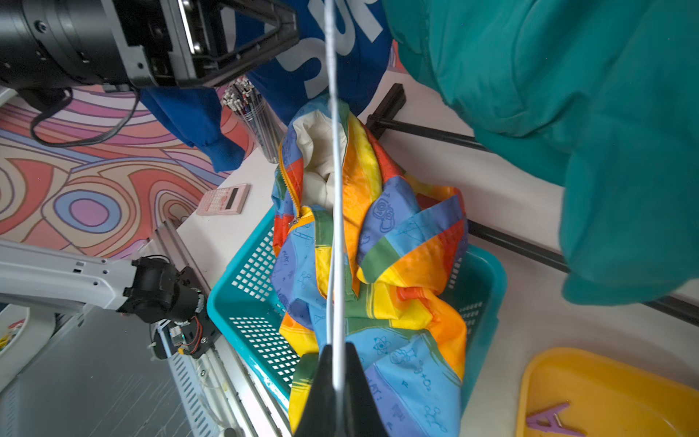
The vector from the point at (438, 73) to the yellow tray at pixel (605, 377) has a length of 35 cm.
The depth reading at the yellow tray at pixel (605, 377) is 26 cm.
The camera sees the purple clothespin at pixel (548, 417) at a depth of 27 cm.
